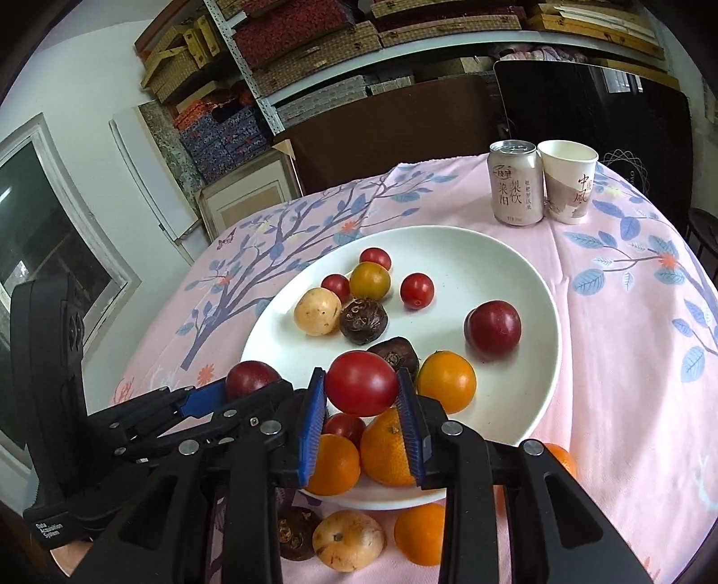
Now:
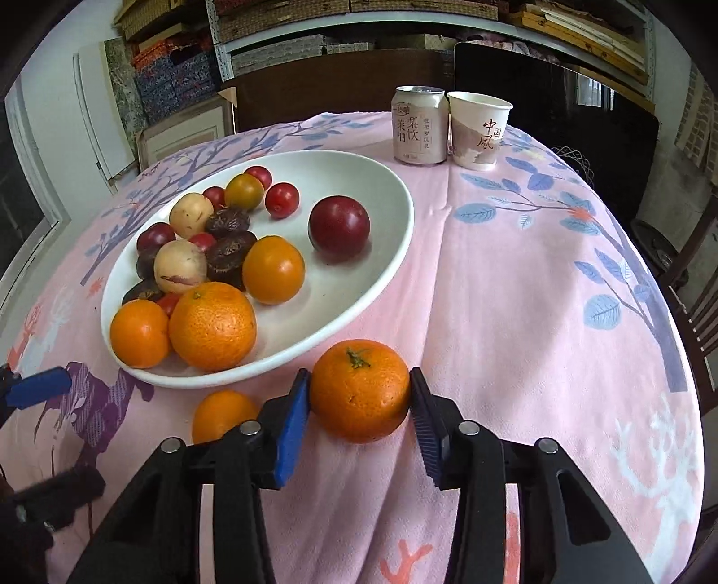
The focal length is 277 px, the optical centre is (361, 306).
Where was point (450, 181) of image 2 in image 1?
[557, 245]
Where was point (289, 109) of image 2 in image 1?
[348, 155]
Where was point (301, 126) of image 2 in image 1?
[385, 184]
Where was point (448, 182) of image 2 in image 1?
[556, 246]
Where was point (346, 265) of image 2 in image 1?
[500, 362]
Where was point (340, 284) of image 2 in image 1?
[500, 383]
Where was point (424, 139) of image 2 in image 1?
[526, 201]
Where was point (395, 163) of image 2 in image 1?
[499, 225]
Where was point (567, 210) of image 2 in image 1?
[657, 260]
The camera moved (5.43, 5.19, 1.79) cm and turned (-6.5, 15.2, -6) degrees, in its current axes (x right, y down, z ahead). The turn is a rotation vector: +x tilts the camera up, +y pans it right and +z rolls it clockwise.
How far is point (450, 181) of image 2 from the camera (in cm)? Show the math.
In image 1: (557, 245)
Lens distortion: too large to triangulate
Depth by eye ≈ 24.7 cm
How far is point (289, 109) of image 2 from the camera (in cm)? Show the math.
In image 1: (348, 155)
Lens distortion: too large to triangulate
Depth by eye ≈ 87.1 cm
